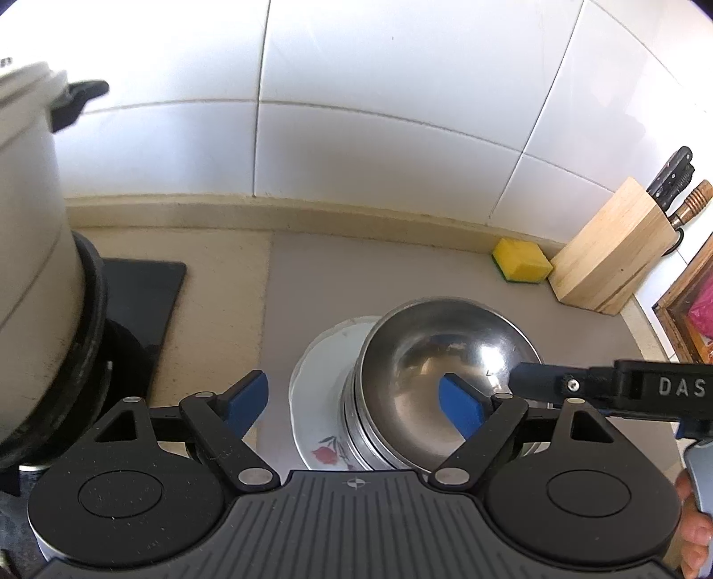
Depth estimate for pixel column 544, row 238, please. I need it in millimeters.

432

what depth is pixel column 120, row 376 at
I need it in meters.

0.196

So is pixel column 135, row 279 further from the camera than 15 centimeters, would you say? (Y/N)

Y

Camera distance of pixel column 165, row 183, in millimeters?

313

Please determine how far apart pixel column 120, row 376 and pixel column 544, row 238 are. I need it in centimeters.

53.6

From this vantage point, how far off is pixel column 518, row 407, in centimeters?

8.9

